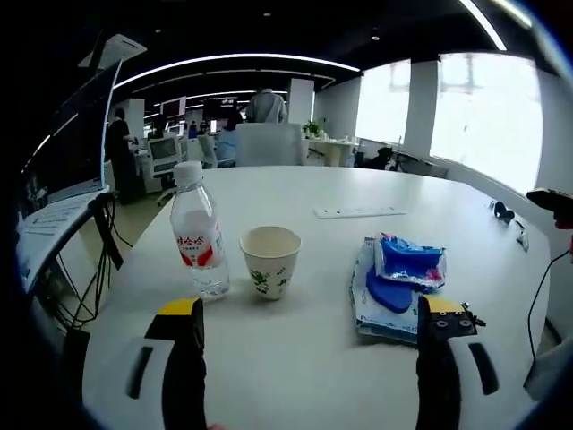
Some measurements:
The true width of the paper cup is 61 millimeters.
Looking at the white power strip and the paper cup, the camera sits closer to the paper cup.
Relative to the camera, the white table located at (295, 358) sits at a depth of 167 millimeters.
